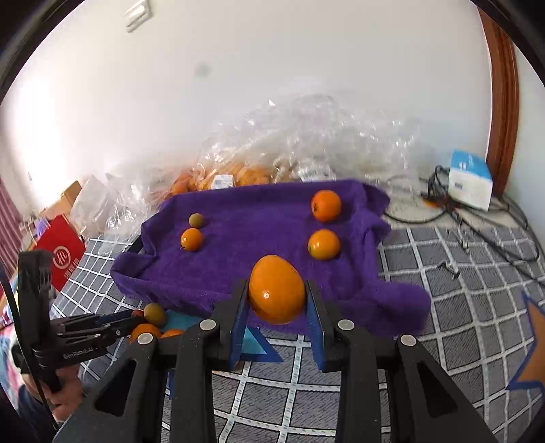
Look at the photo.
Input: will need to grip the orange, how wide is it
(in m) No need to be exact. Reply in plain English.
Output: Side to side, the width of the orange is about 0.03 m.
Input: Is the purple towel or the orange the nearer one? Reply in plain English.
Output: Looking at the purple towel and the orange, what sits nearer the lens is the orange.
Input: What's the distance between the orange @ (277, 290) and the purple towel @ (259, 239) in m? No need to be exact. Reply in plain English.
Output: Taking depth into account, the orange and the purple towel are 0.18 m apart.
